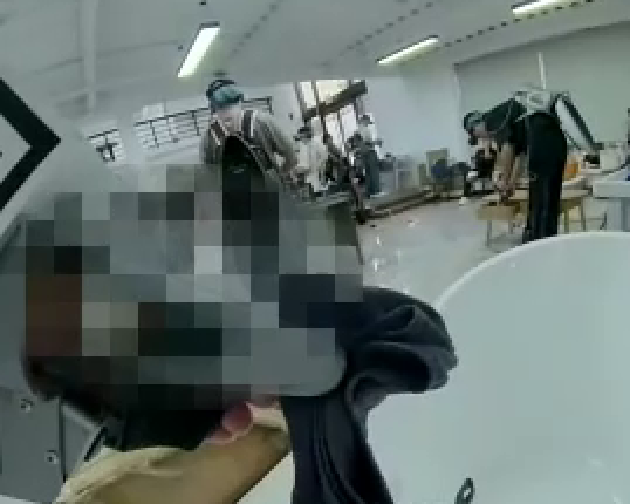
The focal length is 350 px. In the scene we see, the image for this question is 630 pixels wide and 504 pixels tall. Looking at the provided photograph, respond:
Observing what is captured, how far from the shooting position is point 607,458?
55.9 cm

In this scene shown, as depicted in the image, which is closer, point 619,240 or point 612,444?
point 612,444

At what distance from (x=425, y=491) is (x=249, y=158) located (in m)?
1.641

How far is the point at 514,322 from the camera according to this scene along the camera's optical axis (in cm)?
81.2

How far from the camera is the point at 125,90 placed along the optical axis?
431.5cm

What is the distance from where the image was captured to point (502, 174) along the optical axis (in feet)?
7.560

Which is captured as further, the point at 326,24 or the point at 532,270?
the point at 326,24

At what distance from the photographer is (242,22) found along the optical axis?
12.065 feet

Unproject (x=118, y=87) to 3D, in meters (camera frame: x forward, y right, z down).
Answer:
(4.184, -2.422, -2.043)

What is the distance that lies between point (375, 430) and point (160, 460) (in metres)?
0.389

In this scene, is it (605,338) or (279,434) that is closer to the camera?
(279,434)

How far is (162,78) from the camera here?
14.368 feet

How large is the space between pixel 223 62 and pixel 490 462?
502.2 cm

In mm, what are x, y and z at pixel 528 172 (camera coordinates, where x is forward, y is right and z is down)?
(2137, 1404, -605)

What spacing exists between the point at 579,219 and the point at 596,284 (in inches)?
104.13

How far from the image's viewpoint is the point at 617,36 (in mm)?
3468

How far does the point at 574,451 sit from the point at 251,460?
80.6 centimetres

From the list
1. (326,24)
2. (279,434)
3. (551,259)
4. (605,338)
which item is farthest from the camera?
(326,24)

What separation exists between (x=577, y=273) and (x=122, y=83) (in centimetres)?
499.4

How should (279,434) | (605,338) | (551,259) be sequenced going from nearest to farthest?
1. (279,434)
2. (605,338)
3. (551,259)

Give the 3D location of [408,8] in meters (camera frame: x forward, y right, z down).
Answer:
(4.049, 1.001, -3.090)

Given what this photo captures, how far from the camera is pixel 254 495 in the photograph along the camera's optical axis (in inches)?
19.01

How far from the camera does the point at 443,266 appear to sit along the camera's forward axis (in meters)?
2.898
